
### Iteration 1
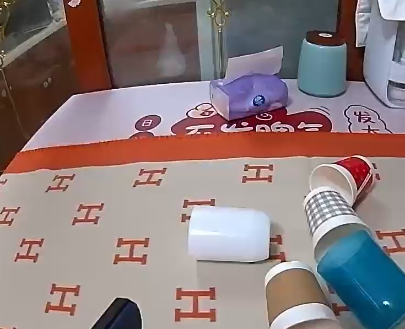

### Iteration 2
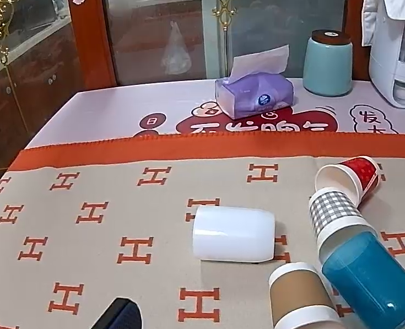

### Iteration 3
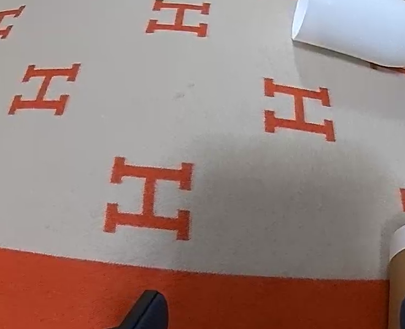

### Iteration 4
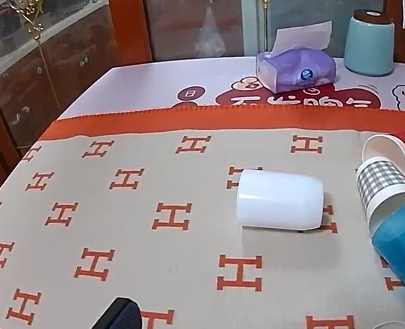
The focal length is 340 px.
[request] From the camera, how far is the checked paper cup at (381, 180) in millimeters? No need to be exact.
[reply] Approximately 325 mm.
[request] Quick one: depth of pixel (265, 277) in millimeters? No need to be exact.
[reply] Approximately 327 mm.
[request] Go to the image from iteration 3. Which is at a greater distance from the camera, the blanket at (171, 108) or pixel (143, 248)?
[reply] The blanket at (171, 108).
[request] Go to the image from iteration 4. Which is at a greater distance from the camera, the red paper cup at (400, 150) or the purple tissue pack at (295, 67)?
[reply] The purple tissue pack.
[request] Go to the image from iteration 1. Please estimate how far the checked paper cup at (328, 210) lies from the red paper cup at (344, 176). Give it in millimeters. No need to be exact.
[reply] Approximately 66 mm.
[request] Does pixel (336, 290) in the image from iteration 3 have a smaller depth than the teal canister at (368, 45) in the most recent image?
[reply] Yep.
